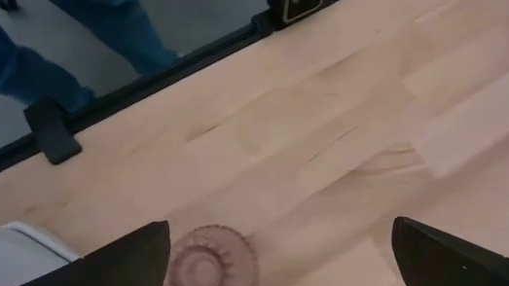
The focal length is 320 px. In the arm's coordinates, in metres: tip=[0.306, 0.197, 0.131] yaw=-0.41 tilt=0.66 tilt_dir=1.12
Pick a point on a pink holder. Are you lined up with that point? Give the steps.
Pink holder: pixel (210, 270)
Spot straight below the gripper: (262, 255)
Offset right in the picture: about -0.031 m
Offset up in the picture: about -0.012 m
Picture right, in the arm's axes = (cos(yaw), sin(yaw)) = (cos(-0.41), sin(-0.41)) = (0.917, -0.399)
Picture up, in the arm's axes = (-sin(yaw), cos(yaw)) = (0.399, 0.917)
Move = offset right * picture right + offset up * picture up = -0.031 * (0.917, -0.399) + (-0.012) * (0.399, 0.917) = (-0.033, 0.001) m
Target = tip + move = (0.306, 0.197) + (-0.033, 0.001) = (0.273, 0.198) m
Distance to move = sqrt((-0.033)^2 + 0.001^2) = 0.033 m
Lined up (within 0.02 m)? 0.033 >= 0.02, so no
